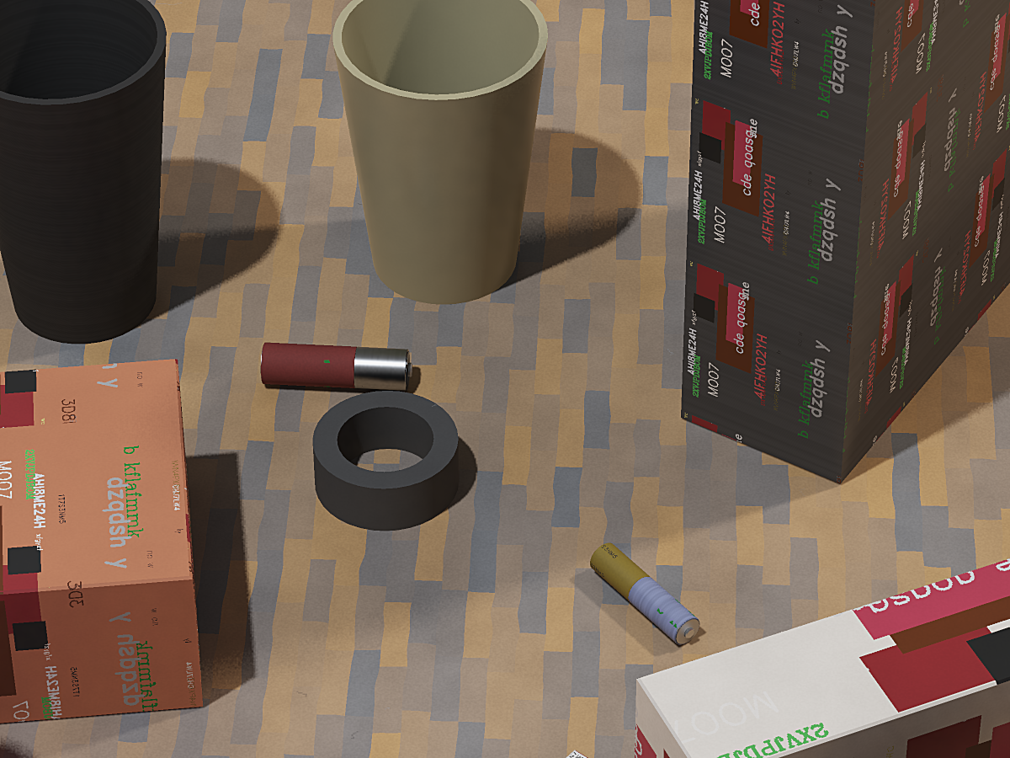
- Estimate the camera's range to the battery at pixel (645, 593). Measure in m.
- 1.22 meters
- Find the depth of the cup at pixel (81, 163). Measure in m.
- 1.27 meters
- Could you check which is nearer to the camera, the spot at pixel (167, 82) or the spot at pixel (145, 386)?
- The spot at pixel (145, 386)
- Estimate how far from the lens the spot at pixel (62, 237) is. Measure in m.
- 1.29 meters
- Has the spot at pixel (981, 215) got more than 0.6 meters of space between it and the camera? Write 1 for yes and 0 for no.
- 1
